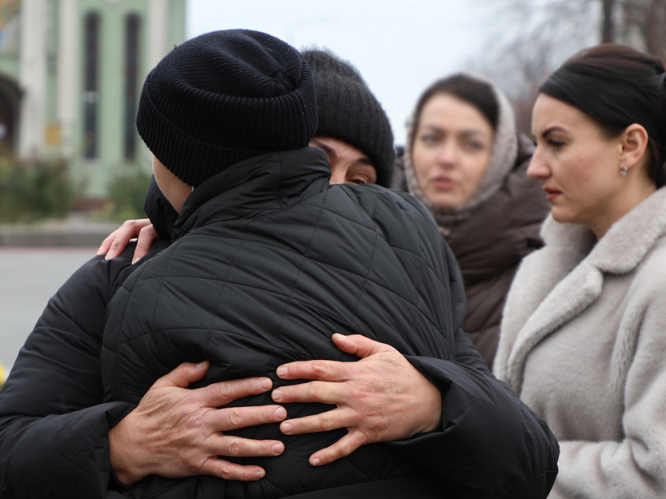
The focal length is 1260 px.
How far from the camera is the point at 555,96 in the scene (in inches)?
97.3

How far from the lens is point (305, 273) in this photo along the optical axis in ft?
5.13

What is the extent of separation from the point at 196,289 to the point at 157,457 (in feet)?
0.70

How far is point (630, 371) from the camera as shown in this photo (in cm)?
233

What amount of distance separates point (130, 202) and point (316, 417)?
31.0 m

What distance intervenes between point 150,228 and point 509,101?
6.23 ft

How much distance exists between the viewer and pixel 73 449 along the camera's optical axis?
1540 millimetres

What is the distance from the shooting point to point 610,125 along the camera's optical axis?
8.05 ft

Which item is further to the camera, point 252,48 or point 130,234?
point 130,234

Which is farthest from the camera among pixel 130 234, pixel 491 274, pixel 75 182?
pixel 75 182

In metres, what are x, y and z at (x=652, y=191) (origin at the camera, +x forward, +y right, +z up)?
(2.53, 0.61, 0.11)

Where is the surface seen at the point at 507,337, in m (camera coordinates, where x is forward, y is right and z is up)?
(2.63, 0.35, -0.18)

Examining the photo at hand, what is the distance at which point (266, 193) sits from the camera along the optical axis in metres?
1.59

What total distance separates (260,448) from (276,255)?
9.4 inches

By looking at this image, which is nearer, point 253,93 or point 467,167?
point 253,93

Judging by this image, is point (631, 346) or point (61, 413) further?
point (631, 346)

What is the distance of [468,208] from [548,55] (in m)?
28.8

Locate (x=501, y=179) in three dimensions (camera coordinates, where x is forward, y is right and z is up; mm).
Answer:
(3391, 436, 182)

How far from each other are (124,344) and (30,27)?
43.8m

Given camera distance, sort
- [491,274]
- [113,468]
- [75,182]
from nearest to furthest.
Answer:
[113,468] < [491,274] < [75,182]

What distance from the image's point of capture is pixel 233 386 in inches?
59.7

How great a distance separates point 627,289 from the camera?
2428 mm

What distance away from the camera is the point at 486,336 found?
306 centimetres
